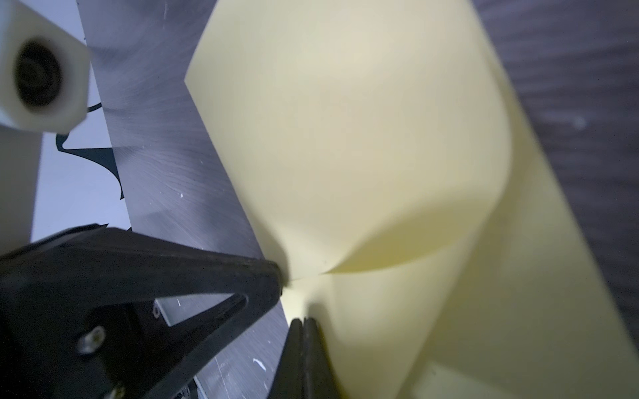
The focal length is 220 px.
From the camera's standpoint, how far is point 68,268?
0.210 feet

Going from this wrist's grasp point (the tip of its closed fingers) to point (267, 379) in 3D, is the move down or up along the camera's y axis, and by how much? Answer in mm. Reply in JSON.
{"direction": "down", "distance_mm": 54}

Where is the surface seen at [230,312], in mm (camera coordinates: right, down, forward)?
(-31, 43, 92)

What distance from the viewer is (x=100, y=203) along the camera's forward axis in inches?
20.26

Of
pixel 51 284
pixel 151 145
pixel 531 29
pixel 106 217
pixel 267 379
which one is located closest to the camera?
pixel 531 29

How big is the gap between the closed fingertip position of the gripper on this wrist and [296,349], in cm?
1.9

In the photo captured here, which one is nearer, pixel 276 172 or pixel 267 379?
pixel 276 172

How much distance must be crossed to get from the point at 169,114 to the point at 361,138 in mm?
161

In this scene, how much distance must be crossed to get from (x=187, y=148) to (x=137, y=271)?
0.103 meters

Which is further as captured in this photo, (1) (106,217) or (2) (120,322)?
(1) (106,217)

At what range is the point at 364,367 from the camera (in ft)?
0.246

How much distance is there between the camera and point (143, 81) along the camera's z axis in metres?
0.193

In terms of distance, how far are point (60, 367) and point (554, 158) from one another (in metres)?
0.126

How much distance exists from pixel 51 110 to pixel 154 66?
11.5 cm

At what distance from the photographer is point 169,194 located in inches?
8.38

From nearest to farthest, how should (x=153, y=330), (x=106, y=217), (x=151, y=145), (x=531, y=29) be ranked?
(x=531, y=29) → (x=153, y=330) → (x=151, y=145) → (x=106, y=217)

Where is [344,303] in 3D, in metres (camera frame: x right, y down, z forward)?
(0.013, 0.033, 0.077)

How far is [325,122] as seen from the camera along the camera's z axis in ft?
0.205

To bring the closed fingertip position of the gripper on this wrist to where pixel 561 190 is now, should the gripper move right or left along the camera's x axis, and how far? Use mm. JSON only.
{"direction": "right", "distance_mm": 44}

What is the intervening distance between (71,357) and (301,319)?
0.244ft

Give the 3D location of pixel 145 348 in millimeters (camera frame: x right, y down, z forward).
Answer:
(-59, 51, 82)

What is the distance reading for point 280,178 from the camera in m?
0.085

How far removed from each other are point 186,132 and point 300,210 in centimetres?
11.0

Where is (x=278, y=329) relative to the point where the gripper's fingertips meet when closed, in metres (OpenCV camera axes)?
(-0.014, 0.013, 0.024)

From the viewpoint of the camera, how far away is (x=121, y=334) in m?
0.076

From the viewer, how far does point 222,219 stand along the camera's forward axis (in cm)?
13.8

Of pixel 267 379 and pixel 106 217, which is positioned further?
pixel 106 217
